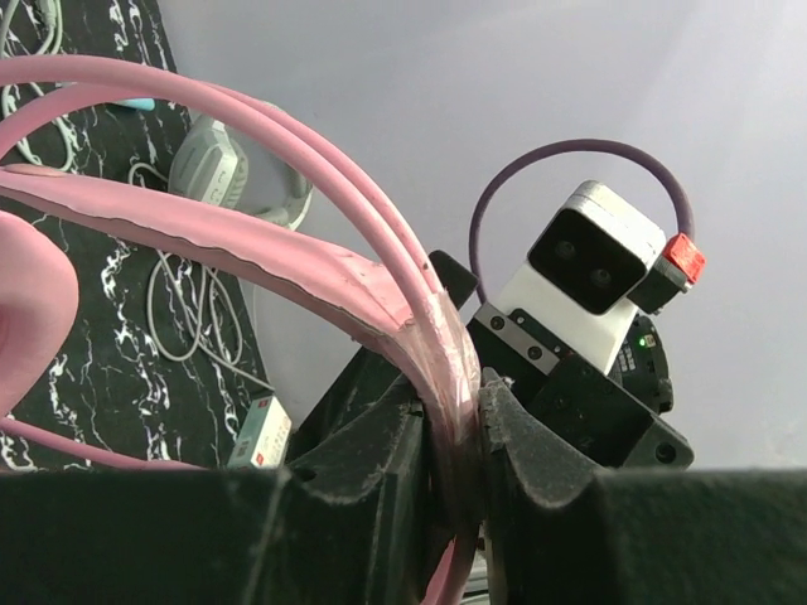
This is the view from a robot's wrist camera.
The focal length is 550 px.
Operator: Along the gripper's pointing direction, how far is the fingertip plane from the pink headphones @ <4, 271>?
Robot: about 1.7 cm
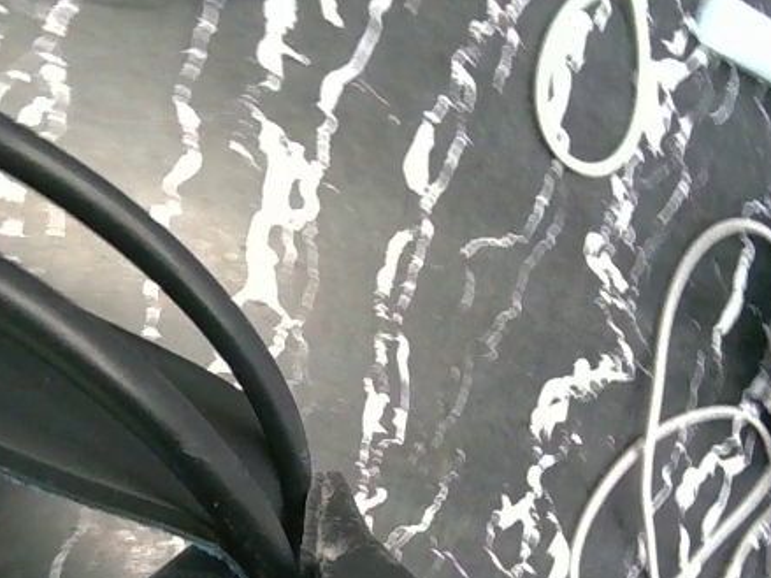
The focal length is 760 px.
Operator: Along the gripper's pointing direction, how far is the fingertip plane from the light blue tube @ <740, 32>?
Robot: about 27.3 cm
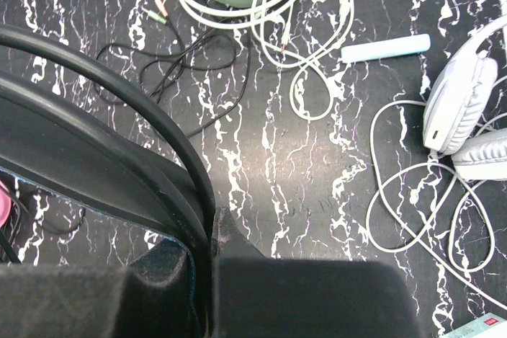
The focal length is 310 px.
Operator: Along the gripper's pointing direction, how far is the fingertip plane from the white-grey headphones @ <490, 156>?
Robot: about 16.4 cm
